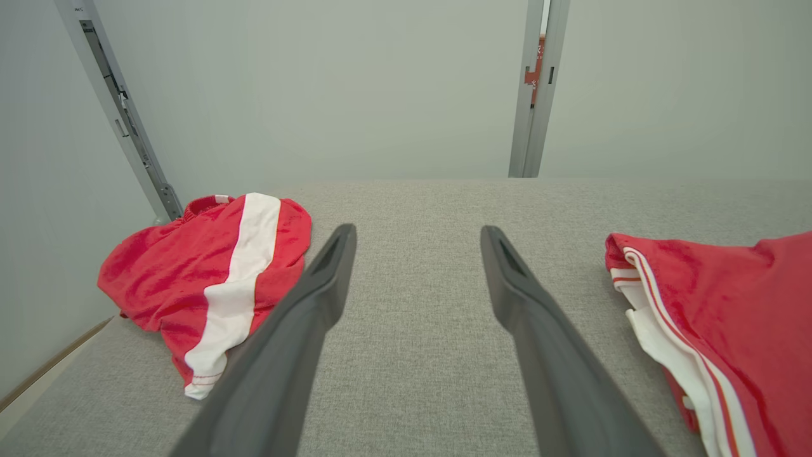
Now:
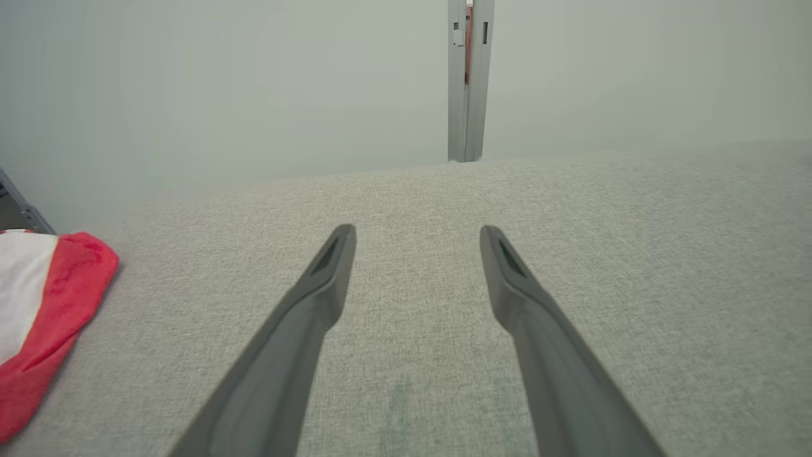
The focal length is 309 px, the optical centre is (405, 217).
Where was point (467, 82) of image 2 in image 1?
[532, 112]
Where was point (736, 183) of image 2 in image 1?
[747, 207]
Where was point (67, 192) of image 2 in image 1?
[197, 176]
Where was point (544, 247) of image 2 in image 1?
[594, 234]
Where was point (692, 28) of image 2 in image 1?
[736, 78]
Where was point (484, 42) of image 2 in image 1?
[550, 82]
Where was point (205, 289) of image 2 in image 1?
[374, 239]
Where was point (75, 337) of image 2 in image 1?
[302, 257]
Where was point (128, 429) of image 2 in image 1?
[358, 299]
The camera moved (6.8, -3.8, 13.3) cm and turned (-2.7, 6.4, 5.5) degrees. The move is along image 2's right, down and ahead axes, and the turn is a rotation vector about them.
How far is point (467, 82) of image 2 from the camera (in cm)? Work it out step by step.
In image 1: (532, 112)
Lens distortion: small
Without the rotation = (532, 112) rotated by (2.7, -6.4, -5.5) degrees = (484, 90)
Shift in x = 484 - 467 = 17 px
Pixels from centre = 484 - 405 = 79 px
Depth = (focal length * move right - pixels from centre * move ahead) / shift = (309 * 6.8 - 79 * 13.3) / 17 = (2101.2 - 1050.7) / 17 = 1050.5 / 17 = 61.8 cm
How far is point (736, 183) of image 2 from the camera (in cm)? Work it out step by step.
In image 1: (747, 207)
Lens distortion: too large to triangulate
Estimated depth ≈ 28.5 cm
